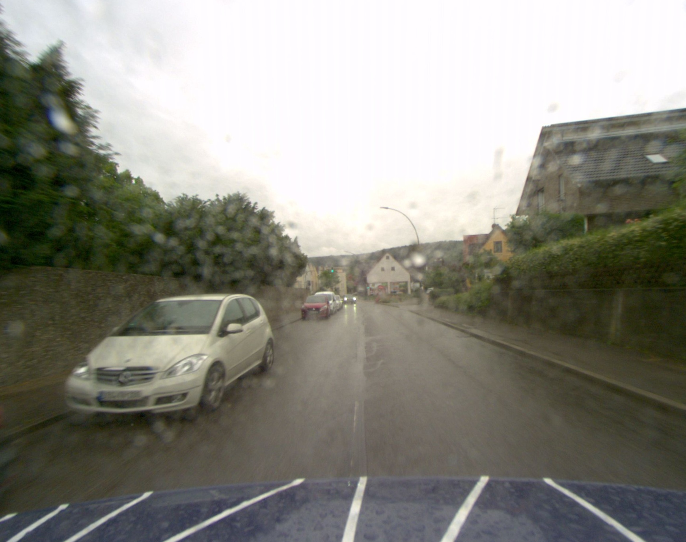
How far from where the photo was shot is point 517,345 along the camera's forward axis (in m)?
9.64

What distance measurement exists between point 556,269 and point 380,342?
19.6 feet

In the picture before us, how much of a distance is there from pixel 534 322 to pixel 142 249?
1347cm

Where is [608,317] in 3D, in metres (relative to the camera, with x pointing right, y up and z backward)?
(6.23, -1.09, -7.94)

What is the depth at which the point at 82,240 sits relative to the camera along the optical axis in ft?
36.3

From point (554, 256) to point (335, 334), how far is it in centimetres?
827

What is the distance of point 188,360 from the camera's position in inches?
185

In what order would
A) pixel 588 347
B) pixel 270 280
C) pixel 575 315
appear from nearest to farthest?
pixel 588 347, pixel 575 315, pixel 270 280

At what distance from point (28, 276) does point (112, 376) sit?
14.5ft

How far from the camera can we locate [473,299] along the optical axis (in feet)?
60.1

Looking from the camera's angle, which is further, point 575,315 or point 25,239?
point 575,315

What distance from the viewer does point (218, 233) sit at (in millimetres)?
13495

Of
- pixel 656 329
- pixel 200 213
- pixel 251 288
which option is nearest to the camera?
pixel 656 329

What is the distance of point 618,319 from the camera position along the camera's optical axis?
762cm

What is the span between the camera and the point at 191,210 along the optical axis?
1400 centimetres

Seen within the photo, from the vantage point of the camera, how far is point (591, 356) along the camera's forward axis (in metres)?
7.74

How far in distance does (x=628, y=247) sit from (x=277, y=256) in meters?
15.0

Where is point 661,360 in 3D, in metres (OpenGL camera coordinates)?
(6.10, -1.71, -6.38)

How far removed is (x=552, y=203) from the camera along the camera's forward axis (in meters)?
22.0

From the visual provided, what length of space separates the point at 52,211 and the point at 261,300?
56.2 ft

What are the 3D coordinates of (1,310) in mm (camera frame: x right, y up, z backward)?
(-5987, -727, -6679)

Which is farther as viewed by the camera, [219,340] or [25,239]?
[25,239]

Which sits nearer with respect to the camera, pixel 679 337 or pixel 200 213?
pixel 679 337
